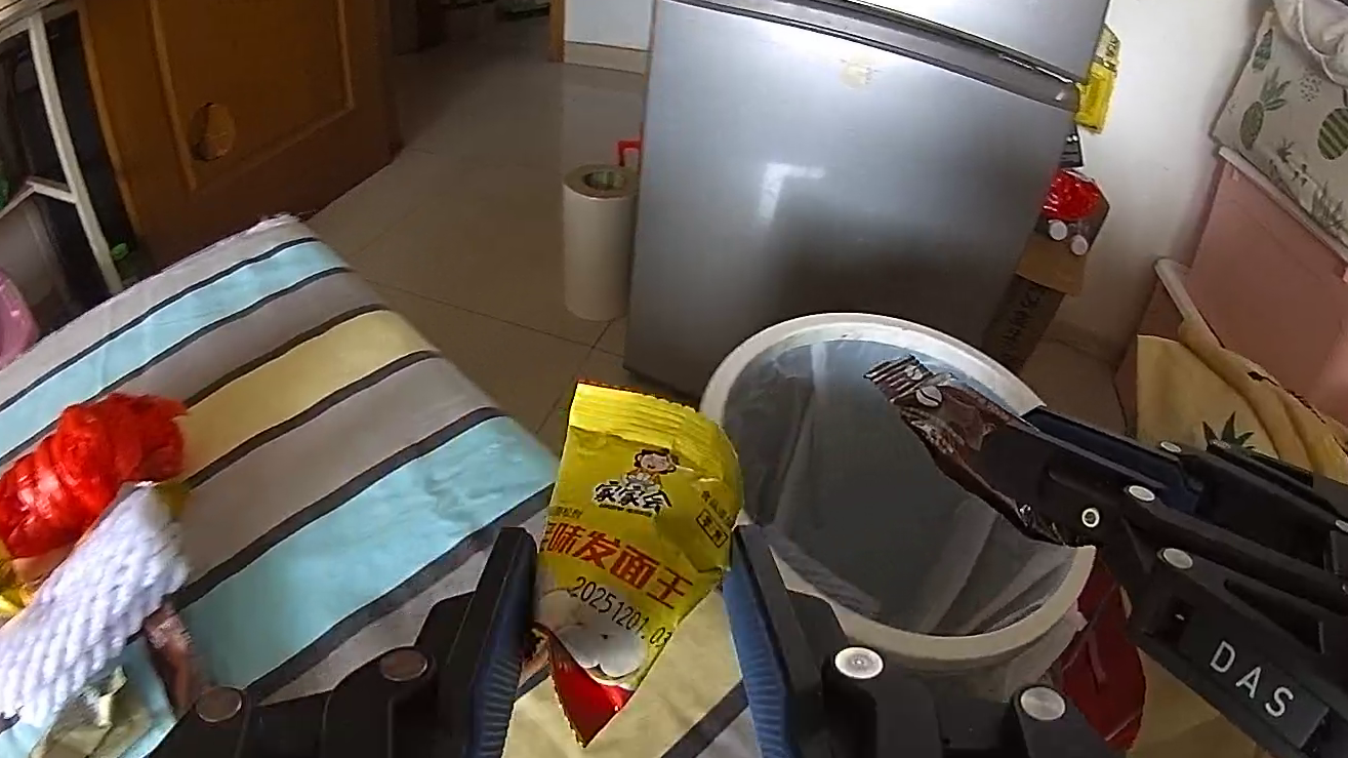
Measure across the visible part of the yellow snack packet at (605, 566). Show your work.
Real span ≈ 3.1 cm
Edges: (539, 552), (710, 590)
Span in pixels = √((710 - 539)² + (590 - 552)²) = 175 px
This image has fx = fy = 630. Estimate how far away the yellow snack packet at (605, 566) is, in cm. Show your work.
Depth = focal length · real span / span in pixels = 630 · 3.1 / 175 = 11.2 cm
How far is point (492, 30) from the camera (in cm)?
283.3
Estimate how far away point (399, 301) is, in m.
1.134
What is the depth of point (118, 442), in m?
0.183
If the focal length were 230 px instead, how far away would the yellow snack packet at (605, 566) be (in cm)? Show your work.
Depth = focal length · real span / span in pixels = 230 · 3.1 / 175 = 4.1 cm
